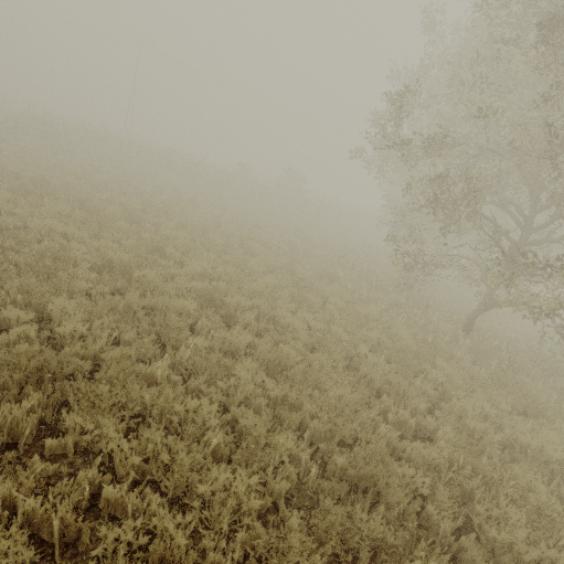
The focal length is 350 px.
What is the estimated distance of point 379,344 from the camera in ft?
32.3

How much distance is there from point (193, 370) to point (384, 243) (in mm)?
23677

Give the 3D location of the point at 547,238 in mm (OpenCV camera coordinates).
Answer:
(7904, -1319, 10704)

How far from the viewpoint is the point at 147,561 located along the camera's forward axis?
328 cm

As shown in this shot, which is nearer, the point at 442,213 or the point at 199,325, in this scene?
the point at 199,325

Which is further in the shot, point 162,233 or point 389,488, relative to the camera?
point 162,233

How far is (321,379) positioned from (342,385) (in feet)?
1.56

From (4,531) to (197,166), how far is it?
26.7 meters

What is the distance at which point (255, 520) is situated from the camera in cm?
390

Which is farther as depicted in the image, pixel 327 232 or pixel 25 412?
pixel 327 232

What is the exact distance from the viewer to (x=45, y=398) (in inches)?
167

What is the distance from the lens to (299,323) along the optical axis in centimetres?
792

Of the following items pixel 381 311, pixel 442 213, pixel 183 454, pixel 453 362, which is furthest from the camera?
pixel 381 311

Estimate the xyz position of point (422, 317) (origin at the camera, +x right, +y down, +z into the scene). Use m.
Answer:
(4.28, 1.04, 11.05)

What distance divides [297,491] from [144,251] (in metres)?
6.92

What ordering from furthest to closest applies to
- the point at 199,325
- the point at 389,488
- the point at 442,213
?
the point at 442,213, the point at 199,325, the point at 389,488

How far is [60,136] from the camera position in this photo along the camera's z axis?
22445mm

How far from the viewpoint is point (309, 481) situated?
15.6ft

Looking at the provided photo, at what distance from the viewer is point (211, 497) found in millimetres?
3676

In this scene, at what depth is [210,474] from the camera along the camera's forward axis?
3.84m

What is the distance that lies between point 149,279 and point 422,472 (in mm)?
6106
